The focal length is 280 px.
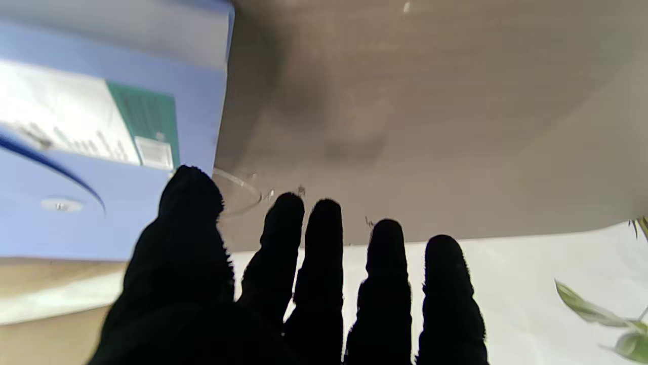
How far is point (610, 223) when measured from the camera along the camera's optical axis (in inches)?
16.79

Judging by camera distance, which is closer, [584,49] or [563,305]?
[584,49]

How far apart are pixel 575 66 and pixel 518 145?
0.074 metres

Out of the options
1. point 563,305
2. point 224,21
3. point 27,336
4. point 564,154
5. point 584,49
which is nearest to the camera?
point 224,21

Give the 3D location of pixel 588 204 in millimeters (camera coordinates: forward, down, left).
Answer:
(332, 21, -335)

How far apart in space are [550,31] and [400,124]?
77 millimetres

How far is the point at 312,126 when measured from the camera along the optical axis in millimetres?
167

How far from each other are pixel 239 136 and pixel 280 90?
4.8cm

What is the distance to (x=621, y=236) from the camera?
452 millimetres

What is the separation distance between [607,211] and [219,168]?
0.493 meters

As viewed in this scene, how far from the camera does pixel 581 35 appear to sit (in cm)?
11.7

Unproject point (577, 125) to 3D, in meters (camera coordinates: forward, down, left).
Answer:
(0.180, -0.041, -0.174)

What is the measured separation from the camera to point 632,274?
0.426m

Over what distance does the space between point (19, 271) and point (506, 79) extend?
83.1 centimetres

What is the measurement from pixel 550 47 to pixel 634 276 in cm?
54.0

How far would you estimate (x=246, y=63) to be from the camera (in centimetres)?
12.3

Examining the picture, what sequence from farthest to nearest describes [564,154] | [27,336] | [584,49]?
[27,336]
[564,154]
[584,49]

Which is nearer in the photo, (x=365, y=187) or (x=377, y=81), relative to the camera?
(x=377, y=81)

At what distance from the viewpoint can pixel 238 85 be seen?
0.443 ft

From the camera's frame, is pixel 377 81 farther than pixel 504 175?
No

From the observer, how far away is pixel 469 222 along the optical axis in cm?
37.4

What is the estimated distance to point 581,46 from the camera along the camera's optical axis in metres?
0.122

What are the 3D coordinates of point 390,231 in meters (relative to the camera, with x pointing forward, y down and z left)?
(0.129, 0.020, -0.036)
